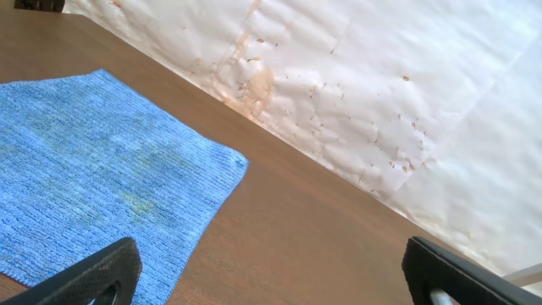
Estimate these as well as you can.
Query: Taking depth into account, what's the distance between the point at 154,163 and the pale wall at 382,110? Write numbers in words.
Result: Four hundred fifty-nine millimetres.
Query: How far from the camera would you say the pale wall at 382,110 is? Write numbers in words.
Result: Five hundred seventy-six millimetres.
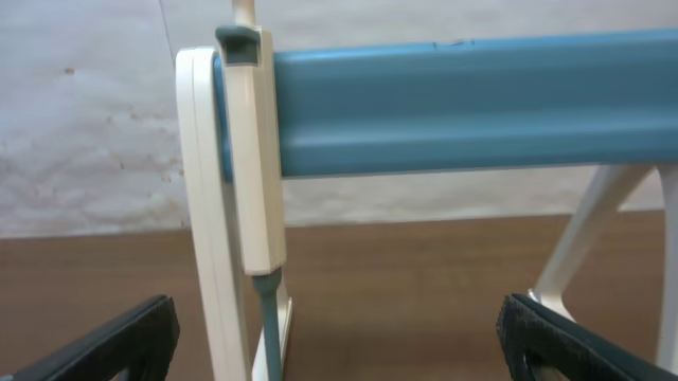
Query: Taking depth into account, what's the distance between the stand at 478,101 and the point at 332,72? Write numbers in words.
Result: Eighty-one millimetres.
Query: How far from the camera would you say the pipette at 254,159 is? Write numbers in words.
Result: One hundred seventy-five millimetres.
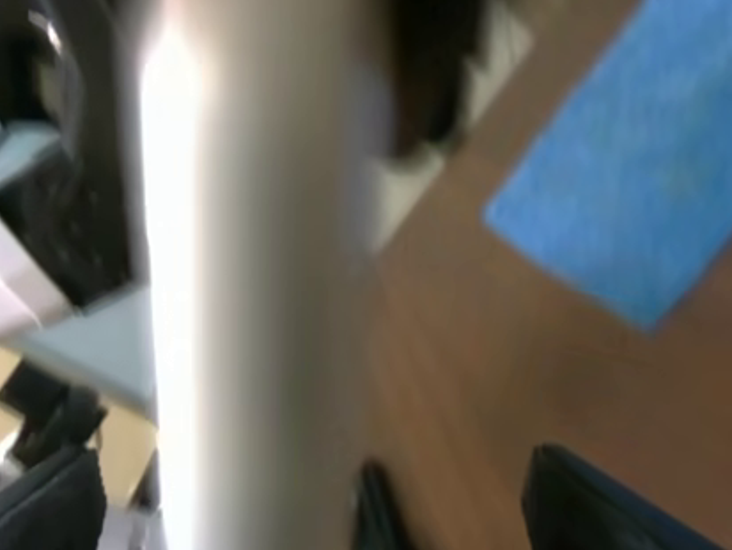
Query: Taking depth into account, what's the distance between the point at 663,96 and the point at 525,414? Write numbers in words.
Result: Three hundred eight millimetres.
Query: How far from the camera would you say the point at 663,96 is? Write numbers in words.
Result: Five hundred thirty-seven millimetres.
